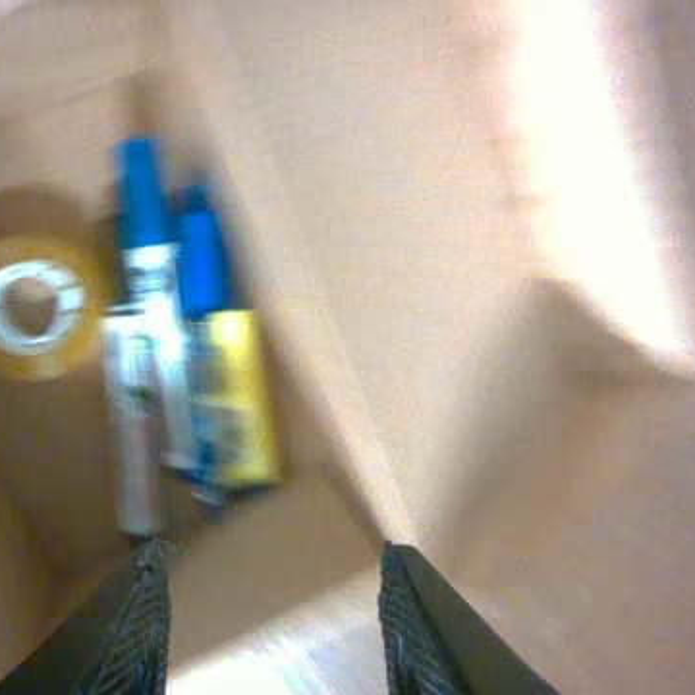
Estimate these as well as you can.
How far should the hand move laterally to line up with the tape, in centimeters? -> 9.8 to the left
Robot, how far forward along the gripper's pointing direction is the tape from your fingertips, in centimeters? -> 16.0
